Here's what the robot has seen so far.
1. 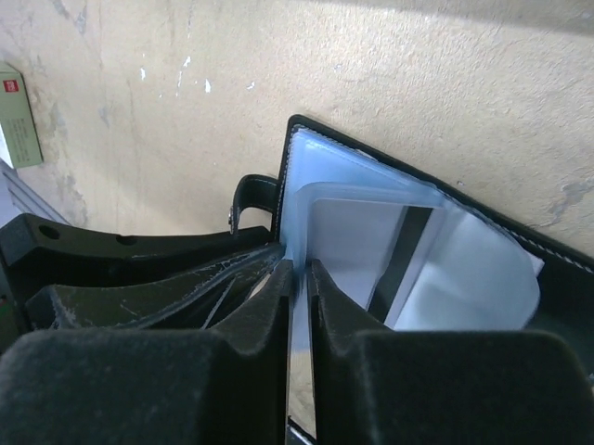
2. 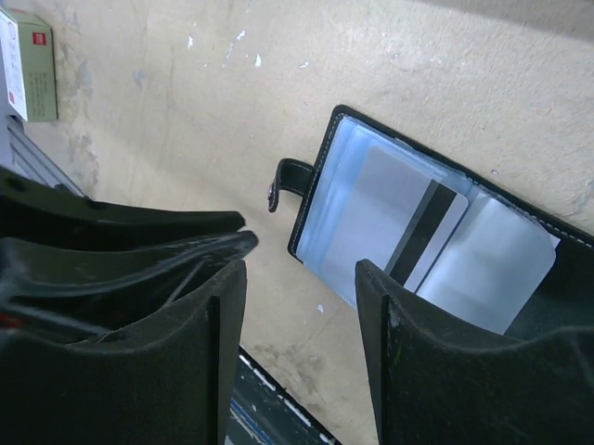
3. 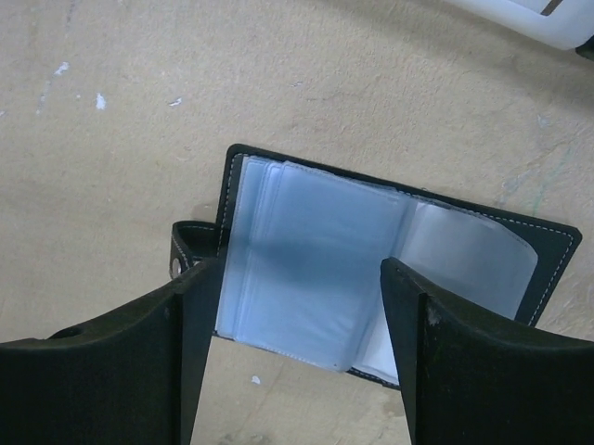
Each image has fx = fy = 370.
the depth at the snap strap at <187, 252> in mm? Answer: Maybe 146 millimeters.
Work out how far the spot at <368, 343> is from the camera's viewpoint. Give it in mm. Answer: Somewhere near 178 millimeters.
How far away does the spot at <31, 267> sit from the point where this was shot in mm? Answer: I'd say 202 millimeters.
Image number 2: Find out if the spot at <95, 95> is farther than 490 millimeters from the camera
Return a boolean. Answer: false
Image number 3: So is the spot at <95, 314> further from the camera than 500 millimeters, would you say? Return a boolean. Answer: false
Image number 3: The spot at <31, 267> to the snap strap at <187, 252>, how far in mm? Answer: About 121 millimeters, straight-line.
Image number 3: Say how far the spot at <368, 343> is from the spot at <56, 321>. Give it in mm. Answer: It comes to 181 millimeters.
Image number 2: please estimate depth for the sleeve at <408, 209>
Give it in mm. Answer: Roughly 174 millimeters.
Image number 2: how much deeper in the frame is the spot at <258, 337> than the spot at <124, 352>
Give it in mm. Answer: The spot at <258, 337> is 255 millimeters farther back.
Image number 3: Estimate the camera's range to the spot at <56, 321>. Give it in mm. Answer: Roughly 213 millimeters.
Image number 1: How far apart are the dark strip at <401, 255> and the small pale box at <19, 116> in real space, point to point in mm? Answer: Close to 476 millimeters.
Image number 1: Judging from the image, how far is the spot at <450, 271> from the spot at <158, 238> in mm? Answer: Roughly 132 millimeters.
